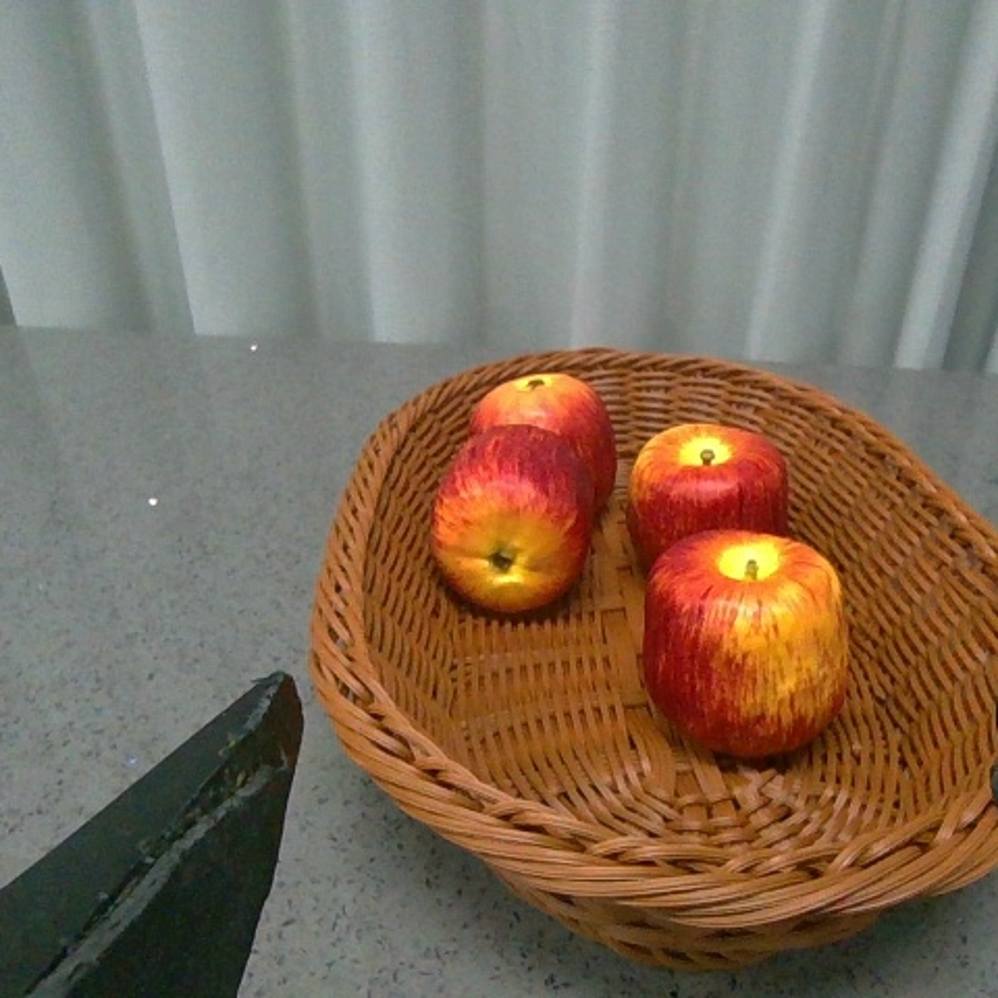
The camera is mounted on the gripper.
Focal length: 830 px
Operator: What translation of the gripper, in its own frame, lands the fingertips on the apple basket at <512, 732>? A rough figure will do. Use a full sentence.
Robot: To bring the fingertips to the apple basket at <512, 732>, the gripper must move 1 in to the left, 5 in down and 5 in forward.
